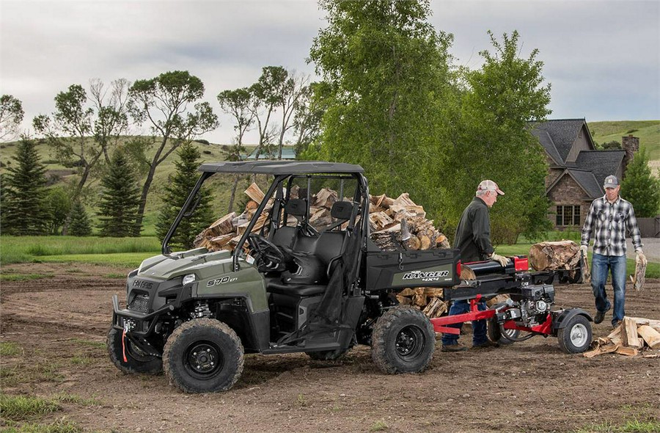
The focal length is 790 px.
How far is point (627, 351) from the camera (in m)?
10.28
